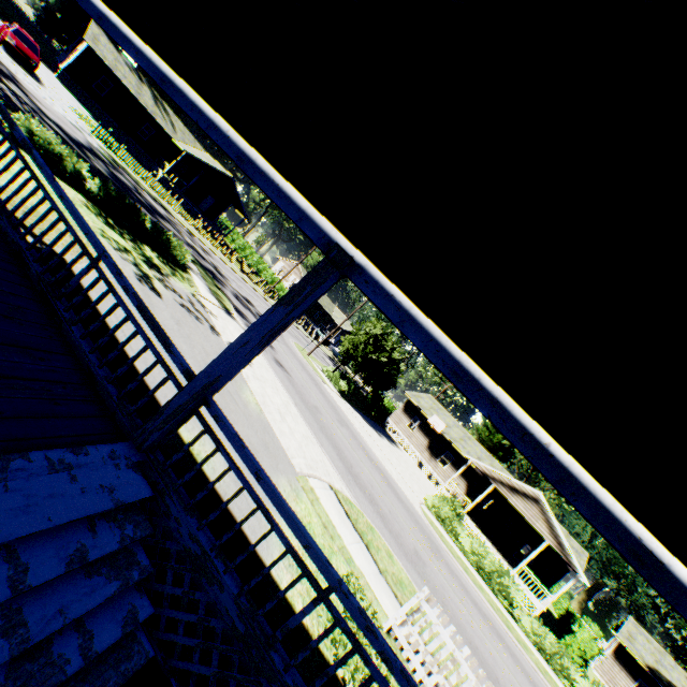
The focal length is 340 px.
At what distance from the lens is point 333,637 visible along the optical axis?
582 cm

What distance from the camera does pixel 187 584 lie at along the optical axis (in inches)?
143

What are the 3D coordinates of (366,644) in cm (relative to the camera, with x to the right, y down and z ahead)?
(44, 568, 648)

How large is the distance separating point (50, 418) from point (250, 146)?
156 inches

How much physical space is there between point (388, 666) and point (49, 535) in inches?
122

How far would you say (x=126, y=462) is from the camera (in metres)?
3.65

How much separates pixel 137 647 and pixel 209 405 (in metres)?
2.31

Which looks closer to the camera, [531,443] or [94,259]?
[531,443]

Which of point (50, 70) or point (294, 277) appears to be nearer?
point (50, 70)

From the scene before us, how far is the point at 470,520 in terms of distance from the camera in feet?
96.6

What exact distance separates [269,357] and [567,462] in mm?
15848

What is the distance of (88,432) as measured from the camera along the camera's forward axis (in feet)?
12.0

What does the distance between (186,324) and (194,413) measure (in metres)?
8.49

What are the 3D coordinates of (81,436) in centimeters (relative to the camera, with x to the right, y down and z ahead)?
(-271, 96, 355)

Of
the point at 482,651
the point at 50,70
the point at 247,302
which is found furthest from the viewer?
the point at 50,70

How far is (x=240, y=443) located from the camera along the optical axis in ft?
12.4

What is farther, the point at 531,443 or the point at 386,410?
the point at 386,410

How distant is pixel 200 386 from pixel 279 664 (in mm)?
2848

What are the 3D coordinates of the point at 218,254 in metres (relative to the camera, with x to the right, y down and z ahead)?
(-11.72, -8.30, 32.19)

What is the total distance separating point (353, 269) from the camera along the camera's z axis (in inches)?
156

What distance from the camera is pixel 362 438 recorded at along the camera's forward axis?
73.5 ft

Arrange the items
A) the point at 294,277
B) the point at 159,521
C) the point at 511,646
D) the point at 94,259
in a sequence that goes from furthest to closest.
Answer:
1. the point at 294,277
2. the point at 511,646
3. the point at 94,259
4. the point at 159,521

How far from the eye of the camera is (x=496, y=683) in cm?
1029
